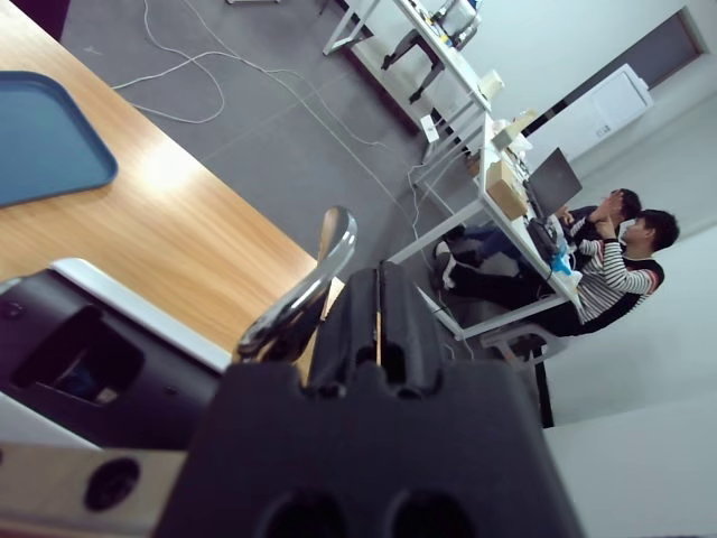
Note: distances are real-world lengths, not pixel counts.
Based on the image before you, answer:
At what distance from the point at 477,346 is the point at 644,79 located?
11.768 feet

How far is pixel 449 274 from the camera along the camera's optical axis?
7.275ft

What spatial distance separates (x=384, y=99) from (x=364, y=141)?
3.449ft

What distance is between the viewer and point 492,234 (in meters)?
2.261

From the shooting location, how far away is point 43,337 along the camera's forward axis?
130mm

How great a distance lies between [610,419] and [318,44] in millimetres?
3559

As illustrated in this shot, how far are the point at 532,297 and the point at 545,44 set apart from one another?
3.056m

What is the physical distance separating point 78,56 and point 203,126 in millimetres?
501

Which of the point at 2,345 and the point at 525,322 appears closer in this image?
the point at 2,345

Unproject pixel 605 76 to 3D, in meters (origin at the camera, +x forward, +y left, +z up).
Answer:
(3.477, -2.530, 2.220)

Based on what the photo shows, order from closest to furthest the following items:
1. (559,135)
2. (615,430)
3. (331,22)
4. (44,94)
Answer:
(44,94)
(615,430)
(331,22)
(559,135)

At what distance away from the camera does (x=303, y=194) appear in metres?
1.814

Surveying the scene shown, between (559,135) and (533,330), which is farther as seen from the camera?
(559,135)

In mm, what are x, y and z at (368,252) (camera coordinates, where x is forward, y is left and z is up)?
(1975, -1, 192)

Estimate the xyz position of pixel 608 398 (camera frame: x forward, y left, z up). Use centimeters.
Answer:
(219.0, -159.8, -75.2)

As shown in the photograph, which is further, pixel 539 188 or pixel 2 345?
pixel 539 188

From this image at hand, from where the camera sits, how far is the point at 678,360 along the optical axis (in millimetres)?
2023

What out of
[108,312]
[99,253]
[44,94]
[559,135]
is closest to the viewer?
[108,312]

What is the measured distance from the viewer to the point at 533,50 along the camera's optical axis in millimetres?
3484

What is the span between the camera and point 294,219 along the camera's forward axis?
1.676 m

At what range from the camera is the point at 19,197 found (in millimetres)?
325

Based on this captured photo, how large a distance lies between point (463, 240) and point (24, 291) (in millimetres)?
2491

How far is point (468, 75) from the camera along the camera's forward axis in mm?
2996
